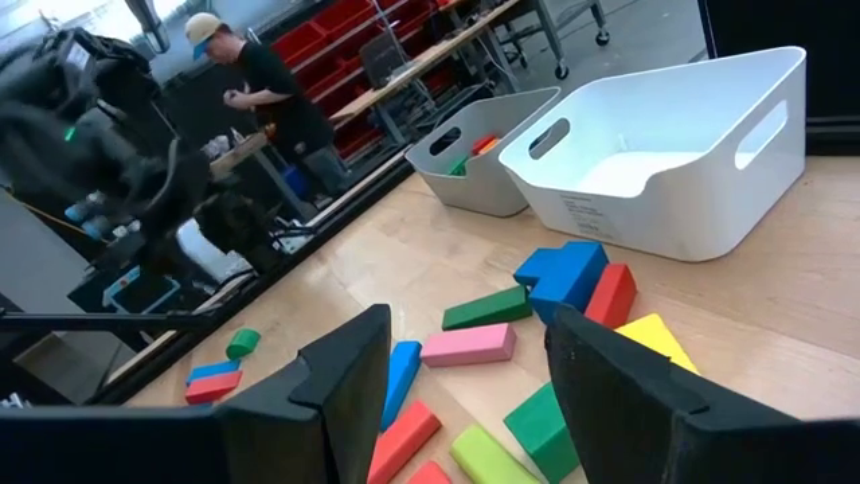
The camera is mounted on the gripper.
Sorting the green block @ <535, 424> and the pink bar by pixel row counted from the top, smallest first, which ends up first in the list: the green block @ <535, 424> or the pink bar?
the pink bar
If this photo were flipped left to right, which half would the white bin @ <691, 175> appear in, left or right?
left
